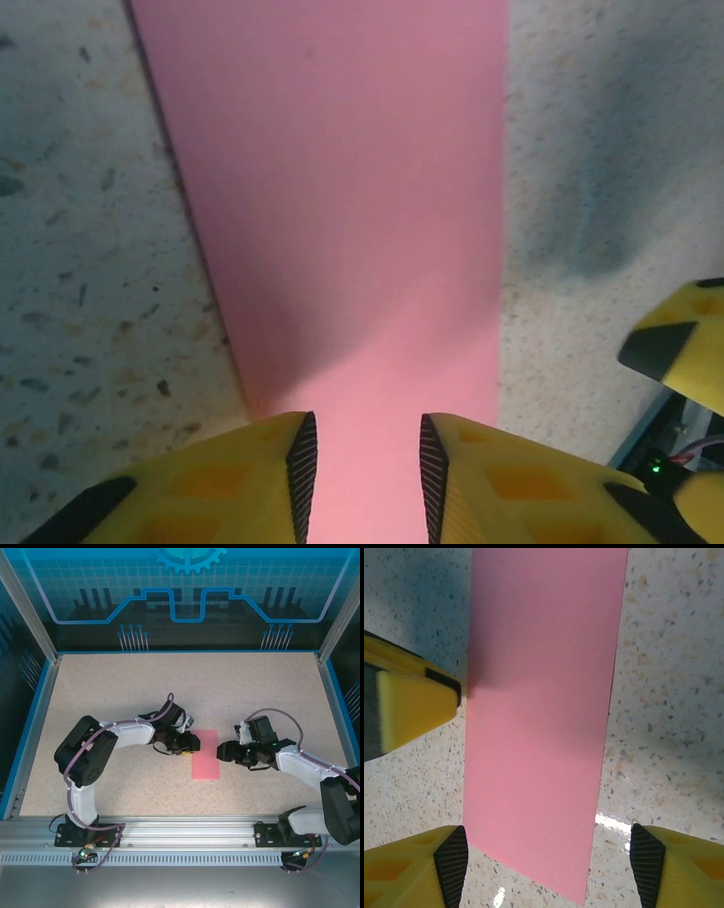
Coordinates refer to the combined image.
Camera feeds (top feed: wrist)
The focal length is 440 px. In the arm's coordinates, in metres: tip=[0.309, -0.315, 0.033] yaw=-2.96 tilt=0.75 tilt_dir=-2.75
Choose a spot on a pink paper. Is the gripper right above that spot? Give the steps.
Pink paper: at (340, 204)
Going straight down, the gripper lands at: (312, 392)
Offset right in the image: about 0.009 m
Offset up in the image: about 0.045 m
Image right, in the arm's axes = (cos(yaw), sin(yaw)) = (cos(-2.96), sin(-2.96)) = (-0.984, -0.181)
Image up, in the arm's axes = (-sin(yaw), cos(yaw)) = (0.181, -0.984)
Move = offset right * image right + offset up * image up = 0.009 * (-0.984, -0.181) + 0.045 * (0.181, -0.984) = (-0.001, -0.046) m
Goal = tip + move = (0.309, -0.315) + (-0.001, -0.046) = (0.308, -0.361) m
Length of the move = sqrt((-0.001)^2 + (-0.046)^2) = 0.046 m
Lined up (within 0.02 m)? 0.046 >= 0.02, so no
